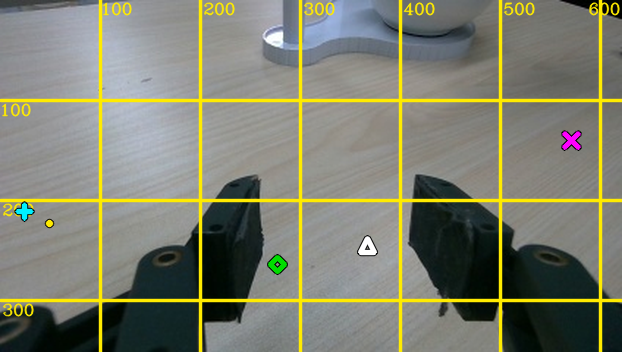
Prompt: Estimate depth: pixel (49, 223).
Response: 0.158 m, roughly.

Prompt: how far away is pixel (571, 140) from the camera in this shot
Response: The camera is 0.239 m from pixel (571, 140).

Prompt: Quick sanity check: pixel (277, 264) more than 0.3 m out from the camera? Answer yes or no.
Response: no

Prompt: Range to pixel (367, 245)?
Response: Its depth is about 0.161 m.

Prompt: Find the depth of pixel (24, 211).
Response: It's 0.161 m away.

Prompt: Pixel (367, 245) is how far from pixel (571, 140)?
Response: About 0.196 m, straight-line.

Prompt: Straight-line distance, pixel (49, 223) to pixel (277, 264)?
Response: About 0.117 m.

